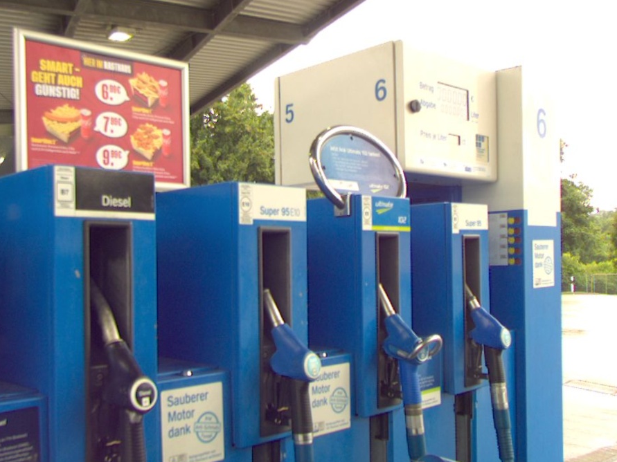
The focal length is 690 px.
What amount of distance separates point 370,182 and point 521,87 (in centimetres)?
70

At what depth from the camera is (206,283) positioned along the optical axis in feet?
6.89

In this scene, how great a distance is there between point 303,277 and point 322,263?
0.82 ft

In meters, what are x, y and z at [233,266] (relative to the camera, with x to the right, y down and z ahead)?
(-0.23, 0.11, 2.11)

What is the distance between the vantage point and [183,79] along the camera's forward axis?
1.53 metres

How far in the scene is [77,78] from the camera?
4.31 ft

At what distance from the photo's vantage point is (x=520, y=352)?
11969 millimetres

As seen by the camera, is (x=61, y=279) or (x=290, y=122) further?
(x=290, y=122)

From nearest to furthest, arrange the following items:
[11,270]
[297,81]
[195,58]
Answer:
[195,58]
[11,270]
[297,81]

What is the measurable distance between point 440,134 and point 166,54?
71 centimetres

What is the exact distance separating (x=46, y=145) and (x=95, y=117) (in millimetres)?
234

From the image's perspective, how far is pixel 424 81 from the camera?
2.08 meters

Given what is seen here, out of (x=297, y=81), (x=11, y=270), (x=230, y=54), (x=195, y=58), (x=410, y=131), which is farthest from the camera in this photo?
(x=297, y=81)

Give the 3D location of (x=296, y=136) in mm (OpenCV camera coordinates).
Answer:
(-43, -297, 2273)

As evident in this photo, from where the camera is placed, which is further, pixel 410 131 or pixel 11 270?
pixel 11 270

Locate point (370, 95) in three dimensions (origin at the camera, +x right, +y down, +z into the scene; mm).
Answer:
(179, -389, 2103)

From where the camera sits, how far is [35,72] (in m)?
1.40

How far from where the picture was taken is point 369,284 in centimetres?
218

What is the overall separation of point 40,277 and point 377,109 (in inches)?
43.0

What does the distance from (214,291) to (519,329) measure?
51.9ft

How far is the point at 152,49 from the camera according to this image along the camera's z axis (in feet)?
5.24

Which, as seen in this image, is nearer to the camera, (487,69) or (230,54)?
(230,54)

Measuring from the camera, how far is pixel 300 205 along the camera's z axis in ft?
5.09
